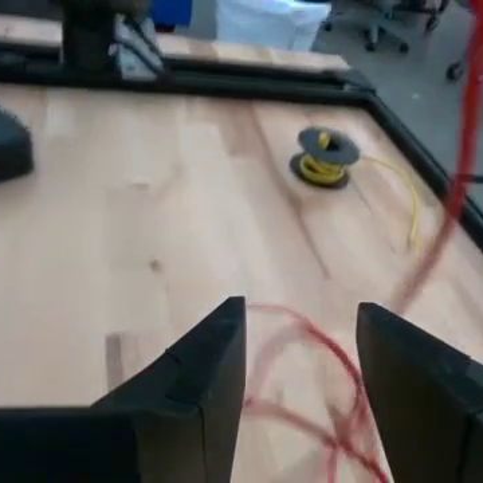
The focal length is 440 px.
Along the gripper's pointing direction, the small black round spool near (340, 154) lies ahead of the fingertips by 35.4 cm.
Measured sideways from the fingers, the position of the small black round spool near (340, 154) is 6.7 cm to the right.
